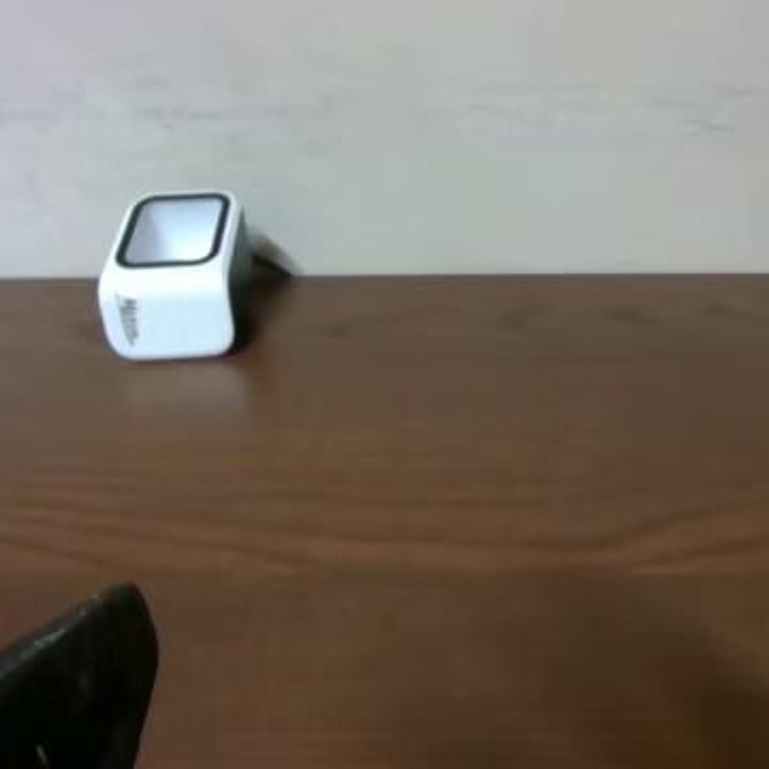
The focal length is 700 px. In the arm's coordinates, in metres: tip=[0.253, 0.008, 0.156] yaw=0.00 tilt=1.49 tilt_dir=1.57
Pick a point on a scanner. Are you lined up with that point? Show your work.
Scanner: pixel (174, 276)
Spot straight below the gripper: below the image
Gap right in the image ≈ -0.205 m
Gap up in the image ≈ 0.353 m
Image right, in the arm's axes = (cos(yaw), sin(yaw)) = (cos(0.00), sin(0.00)) = (1.000, 0.000)
Image up, in the arm's axes = (-sin(yaw), cos(yaw)) = (0.000, 1.000)
Move = gap right × image right + gap up × image up = -0.205 × (1.000, 0.000) + 0.353 × (0.000, 1.000) = (-0.205, 0.353) m
Target = tip + move = (0.253, 0.008) + (-0.205, 0.353) = (0.048, 0.361) m
Distance to move = √((-0.205)² + 0.353²) = 0.408 m
Lined up (within 0.02 m)? 0.408 ≥ 0.02, so no
